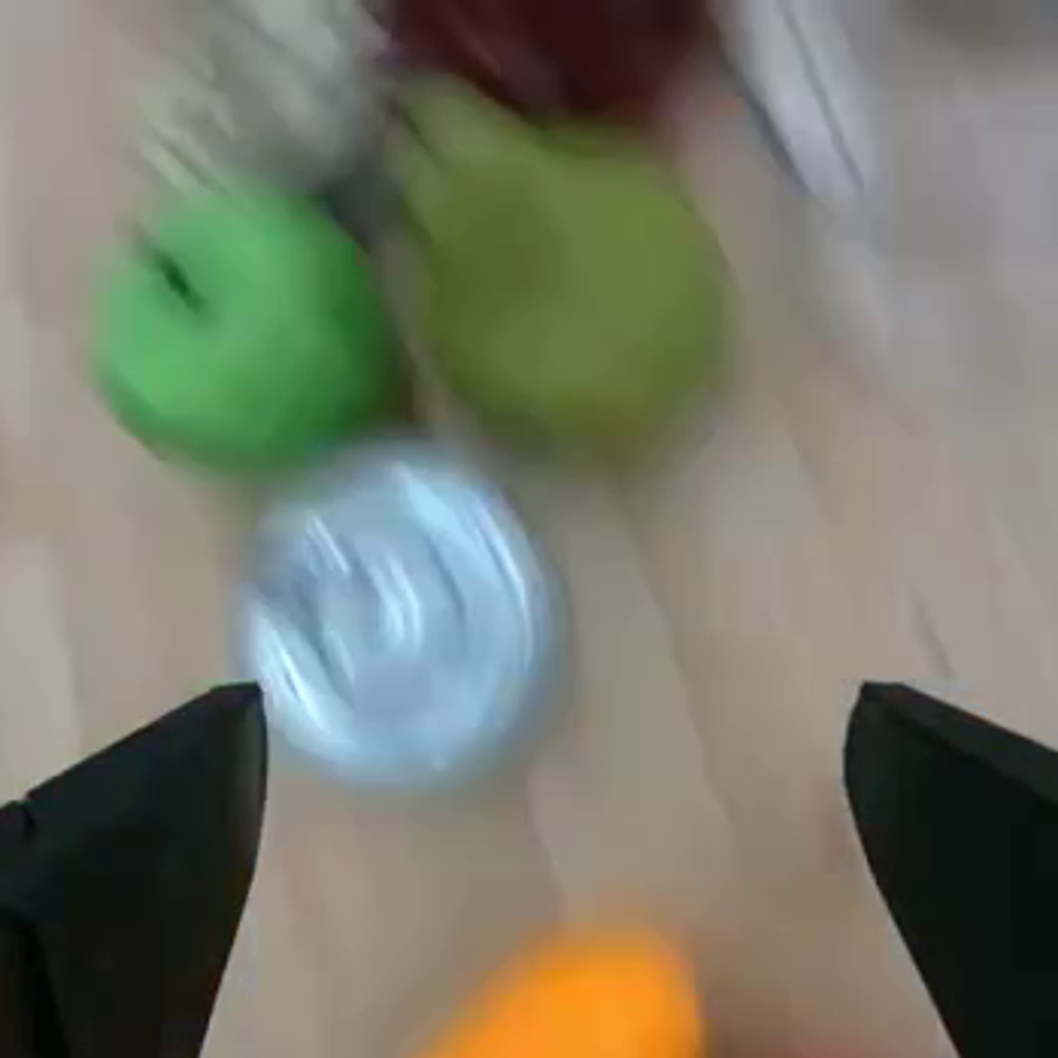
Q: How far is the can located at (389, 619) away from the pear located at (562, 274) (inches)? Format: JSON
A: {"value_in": 3.7}
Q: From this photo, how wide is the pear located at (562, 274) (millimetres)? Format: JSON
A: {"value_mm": 75}
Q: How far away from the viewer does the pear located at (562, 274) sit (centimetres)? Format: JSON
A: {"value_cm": 21.7}
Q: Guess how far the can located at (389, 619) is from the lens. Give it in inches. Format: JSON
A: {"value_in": 9.9}
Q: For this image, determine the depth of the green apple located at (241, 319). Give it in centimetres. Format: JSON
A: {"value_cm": 24.5}
